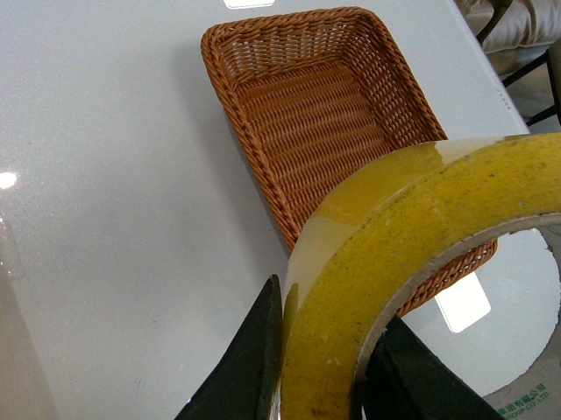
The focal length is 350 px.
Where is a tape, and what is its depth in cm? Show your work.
Position in the image: (412, 227)
Endpoints: (282, 358), (523, 135)
Span in pixels = √((523 - 282)² + (358 - 135)²) = 328 px
Real span ≈ 6.2 cm
Distance = focal length · real span / span in pixels = 350 · 6.2 / 328 = 6.6 cm
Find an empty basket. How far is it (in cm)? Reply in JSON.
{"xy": [307, 115], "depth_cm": 42.4}
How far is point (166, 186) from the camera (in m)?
0.360
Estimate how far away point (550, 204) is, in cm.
6.3
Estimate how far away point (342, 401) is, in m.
0.072
